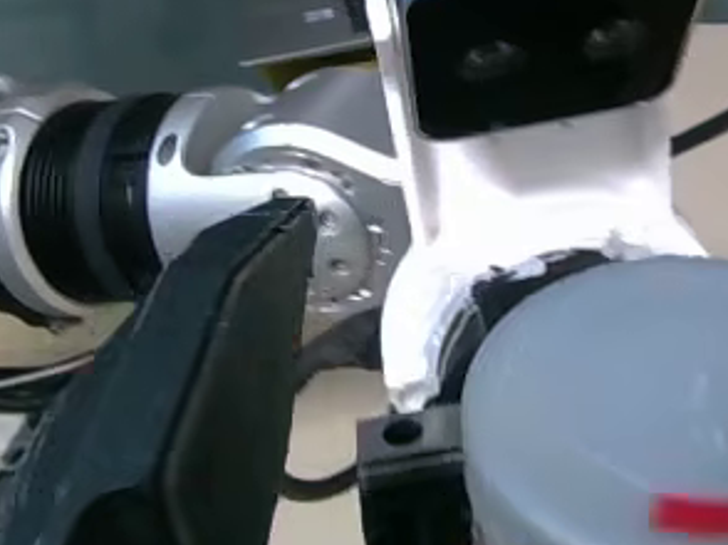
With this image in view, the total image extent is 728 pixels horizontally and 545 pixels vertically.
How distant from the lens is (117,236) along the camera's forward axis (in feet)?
0.864

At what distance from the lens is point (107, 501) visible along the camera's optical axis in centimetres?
8.0

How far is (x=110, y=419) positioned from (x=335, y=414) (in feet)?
1.087

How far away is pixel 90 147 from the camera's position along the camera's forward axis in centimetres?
26.5

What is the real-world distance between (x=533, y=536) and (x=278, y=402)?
31mm

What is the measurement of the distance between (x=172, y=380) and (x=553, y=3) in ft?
0.301

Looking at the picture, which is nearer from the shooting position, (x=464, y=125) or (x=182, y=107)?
(x=464, y=125)

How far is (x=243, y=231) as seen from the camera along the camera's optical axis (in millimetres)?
114

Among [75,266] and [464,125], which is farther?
[75,266]

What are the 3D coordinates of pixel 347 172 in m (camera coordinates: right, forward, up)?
(-0.004, 0.243, 0.025)

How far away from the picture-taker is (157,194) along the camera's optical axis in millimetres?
256

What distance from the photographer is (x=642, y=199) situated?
0.196 metres

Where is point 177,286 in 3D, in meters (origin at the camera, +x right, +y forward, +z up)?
(-0.019, 0.104, -0.001)

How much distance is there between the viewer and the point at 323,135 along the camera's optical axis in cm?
24.4

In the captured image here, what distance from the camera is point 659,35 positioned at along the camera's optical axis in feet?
0.523

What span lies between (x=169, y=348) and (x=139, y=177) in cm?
17.2
